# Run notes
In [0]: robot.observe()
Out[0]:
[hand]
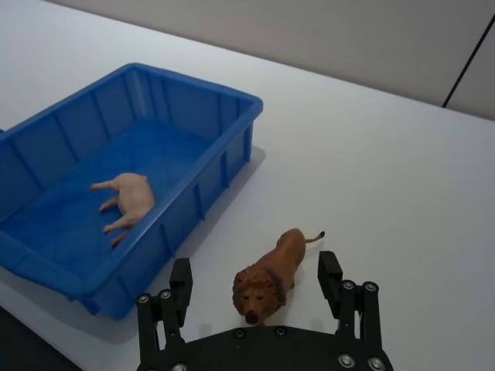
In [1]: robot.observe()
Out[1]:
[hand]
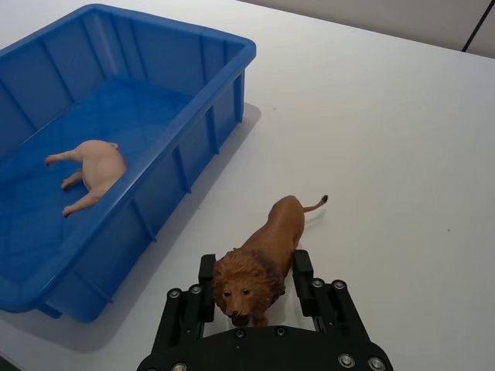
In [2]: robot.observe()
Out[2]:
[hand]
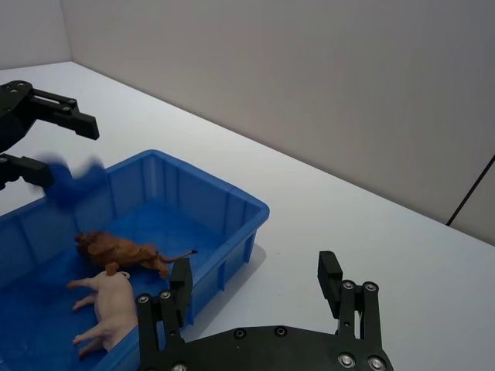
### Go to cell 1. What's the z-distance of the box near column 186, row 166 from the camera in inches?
8.7

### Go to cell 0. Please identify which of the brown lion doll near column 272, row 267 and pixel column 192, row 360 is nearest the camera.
pixel column 192, row 360

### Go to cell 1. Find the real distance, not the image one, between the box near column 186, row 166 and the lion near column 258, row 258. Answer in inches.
3.9

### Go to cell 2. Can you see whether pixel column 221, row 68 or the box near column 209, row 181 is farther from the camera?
pixel column 221, row 68

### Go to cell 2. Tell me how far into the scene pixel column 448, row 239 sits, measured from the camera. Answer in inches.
16.7

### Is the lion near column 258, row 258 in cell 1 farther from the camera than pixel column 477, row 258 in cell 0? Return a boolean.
False

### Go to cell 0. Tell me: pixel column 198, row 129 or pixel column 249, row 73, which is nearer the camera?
pixel column 198, row 129

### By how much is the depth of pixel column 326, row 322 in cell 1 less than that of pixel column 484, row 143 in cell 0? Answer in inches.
10.1

